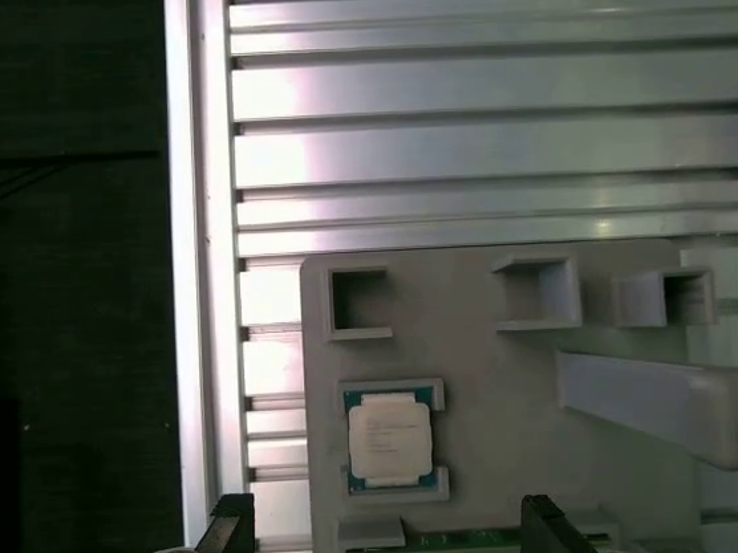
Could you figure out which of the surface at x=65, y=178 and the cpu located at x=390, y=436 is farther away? the surface at x=65, y=178
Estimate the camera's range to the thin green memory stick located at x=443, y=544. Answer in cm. 26.9 centimeters
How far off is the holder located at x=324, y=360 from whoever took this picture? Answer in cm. 29.3 centimeters
